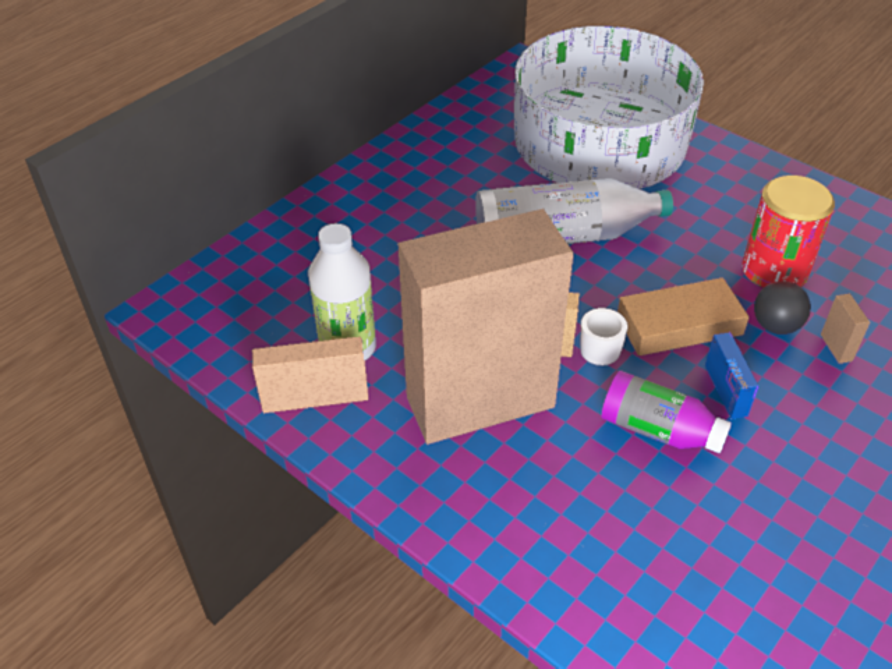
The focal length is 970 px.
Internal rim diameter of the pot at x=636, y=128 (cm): 22.8
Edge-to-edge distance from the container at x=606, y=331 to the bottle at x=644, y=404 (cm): 3.8
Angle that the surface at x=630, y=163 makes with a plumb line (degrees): 2
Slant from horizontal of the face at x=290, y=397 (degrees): 90
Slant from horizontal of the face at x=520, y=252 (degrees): 0
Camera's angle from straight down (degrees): 43
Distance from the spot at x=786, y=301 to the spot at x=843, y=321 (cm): 5.9
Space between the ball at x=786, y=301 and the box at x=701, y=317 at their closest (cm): 1.1
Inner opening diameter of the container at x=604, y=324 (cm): 3.6
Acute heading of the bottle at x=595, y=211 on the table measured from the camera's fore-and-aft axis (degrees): 82
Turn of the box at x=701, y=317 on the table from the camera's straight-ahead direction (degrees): 76
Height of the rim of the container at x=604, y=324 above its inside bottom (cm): 3.5
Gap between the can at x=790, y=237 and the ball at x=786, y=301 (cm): 2.2
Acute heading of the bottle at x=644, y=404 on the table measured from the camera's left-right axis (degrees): 28
